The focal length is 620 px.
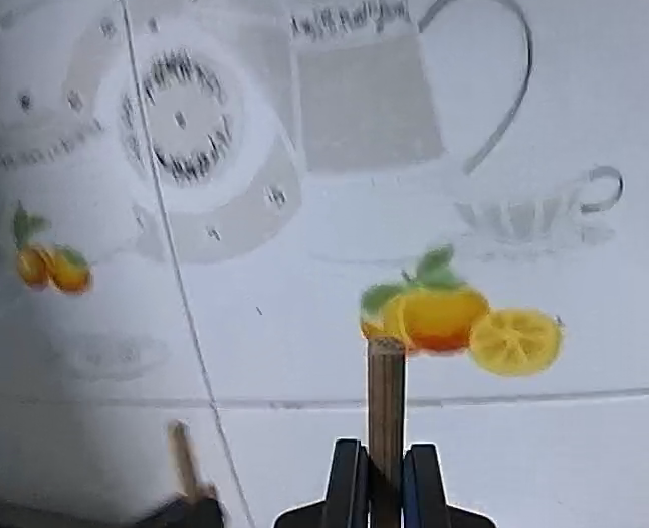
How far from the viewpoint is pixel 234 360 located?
0.341 meters

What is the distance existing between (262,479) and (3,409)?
0.221 meters

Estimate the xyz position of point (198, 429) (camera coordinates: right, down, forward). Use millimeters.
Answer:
(-79, 101, 366)

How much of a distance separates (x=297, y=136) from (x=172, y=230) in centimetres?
8.9

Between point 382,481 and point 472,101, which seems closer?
point 382,481

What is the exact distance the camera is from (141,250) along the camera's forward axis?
1.101 ft

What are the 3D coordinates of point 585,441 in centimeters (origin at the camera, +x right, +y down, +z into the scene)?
(13.6, 9.3, 29.4)

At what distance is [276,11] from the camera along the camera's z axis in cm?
27.2

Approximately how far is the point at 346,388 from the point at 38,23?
0.892 feet

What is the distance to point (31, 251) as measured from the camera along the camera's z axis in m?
0.361

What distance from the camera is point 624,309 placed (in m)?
0.268

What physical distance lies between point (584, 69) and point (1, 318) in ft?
1.276

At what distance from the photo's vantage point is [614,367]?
0.913 feet

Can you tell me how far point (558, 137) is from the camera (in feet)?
0.831

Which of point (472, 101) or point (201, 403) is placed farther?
point (201, 403)

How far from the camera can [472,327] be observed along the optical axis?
294 mm

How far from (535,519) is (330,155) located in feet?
0.763

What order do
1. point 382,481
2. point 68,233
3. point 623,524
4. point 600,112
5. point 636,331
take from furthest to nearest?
point 68,233 → point 623,524 → point 636,331 → point 600,112 → point 382,481

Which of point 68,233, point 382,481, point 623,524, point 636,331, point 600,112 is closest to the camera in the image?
point 382,481

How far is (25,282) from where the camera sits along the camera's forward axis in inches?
14.61

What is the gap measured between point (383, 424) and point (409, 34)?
0.637 ft

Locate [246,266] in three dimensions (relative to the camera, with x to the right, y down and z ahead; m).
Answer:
(-0.040, 0.001, 0.319)
